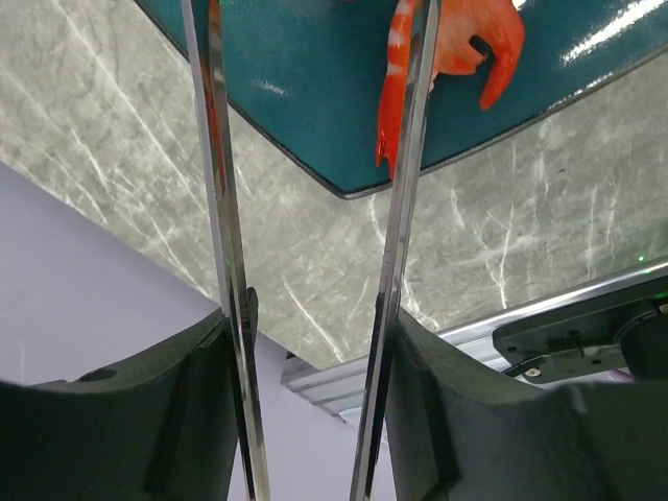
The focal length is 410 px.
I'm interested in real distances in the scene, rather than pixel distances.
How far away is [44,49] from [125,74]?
3.8 centimetres

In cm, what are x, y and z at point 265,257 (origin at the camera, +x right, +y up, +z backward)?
(-4.4, -0.3, -26.7)

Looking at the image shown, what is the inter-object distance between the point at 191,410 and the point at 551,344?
261 millimetres

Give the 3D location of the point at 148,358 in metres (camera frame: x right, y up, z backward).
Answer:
(-0.039, -0.022, -0.086)

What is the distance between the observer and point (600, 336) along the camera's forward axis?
0.258 m

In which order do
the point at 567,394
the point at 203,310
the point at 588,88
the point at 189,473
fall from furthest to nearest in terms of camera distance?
the point at 203,310 → the point at 588,88 → the point at 189,473 → the point at 567,394

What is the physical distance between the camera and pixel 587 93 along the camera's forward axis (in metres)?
0.146

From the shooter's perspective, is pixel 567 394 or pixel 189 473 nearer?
pixel 567 394

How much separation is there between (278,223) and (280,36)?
0.115 metres

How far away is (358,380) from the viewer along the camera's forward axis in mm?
365

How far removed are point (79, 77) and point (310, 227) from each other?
0.448 feet

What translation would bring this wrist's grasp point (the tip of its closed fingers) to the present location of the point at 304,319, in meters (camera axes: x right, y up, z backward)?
(-0.016, -0.033, -0.163)

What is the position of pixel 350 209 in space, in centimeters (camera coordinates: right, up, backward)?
(1.0, 2.4, -22.7)

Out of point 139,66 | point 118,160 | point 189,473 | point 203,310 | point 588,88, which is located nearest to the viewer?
point 189,473

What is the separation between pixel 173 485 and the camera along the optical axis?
76 millimetres

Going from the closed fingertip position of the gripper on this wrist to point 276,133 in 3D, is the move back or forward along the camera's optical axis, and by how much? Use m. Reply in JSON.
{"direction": "forward", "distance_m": 0.025}

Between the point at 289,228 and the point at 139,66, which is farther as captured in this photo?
the point at 289,228

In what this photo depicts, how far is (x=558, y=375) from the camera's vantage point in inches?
11.55

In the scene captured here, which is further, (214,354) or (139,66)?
(139,66)

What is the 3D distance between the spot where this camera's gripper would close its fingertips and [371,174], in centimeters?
6.4

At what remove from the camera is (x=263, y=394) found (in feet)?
1.204

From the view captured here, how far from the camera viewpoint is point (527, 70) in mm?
145

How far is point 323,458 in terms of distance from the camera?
0.388 meters

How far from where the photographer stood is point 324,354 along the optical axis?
0.345m

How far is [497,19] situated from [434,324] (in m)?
0.205

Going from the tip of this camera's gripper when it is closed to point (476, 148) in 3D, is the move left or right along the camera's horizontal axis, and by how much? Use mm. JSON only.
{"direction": "right", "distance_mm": 65}

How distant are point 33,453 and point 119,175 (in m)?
0.221
